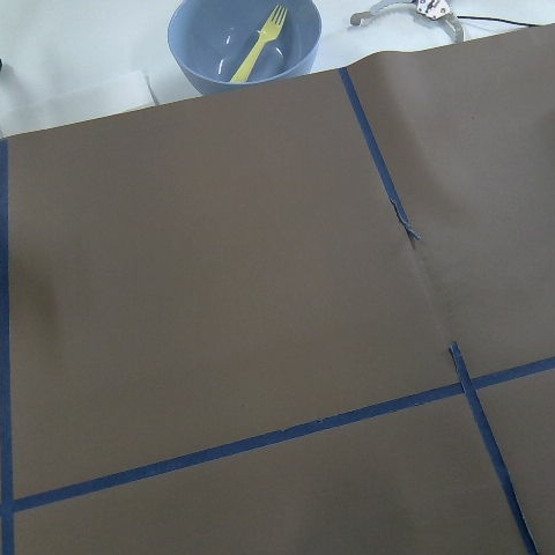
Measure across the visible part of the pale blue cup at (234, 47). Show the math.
Physical size ≈ 18.5 cm
Edges: (170, 47), (316, 47)
Size in the image = 316 - 170 = 146 px
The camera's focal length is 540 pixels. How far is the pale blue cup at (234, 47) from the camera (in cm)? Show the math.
Depth = focal length × physical size / size in the image = 540 × 18.5 / 146 = 68.4 cm
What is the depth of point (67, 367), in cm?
49.2
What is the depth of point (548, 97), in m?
0.61
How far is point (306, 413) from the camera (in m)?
0.47
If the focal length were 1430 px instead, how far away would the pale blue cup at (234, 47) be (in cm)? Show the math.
Depth = focal length × physical size / size in the image = 1430 × 18.5 / 146 = 181.2 cm
